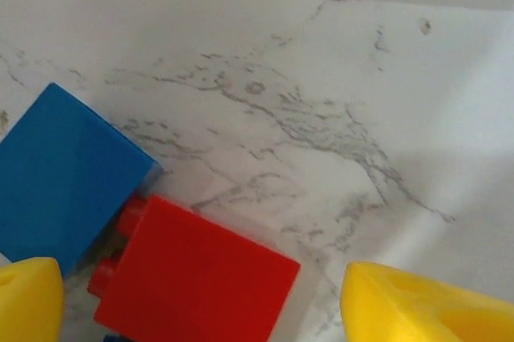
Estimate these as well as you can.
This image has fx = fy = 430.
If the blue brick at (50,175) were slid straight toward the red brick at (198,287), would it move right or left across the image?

right

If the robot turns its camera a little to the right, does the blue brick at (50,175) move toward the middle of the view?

no

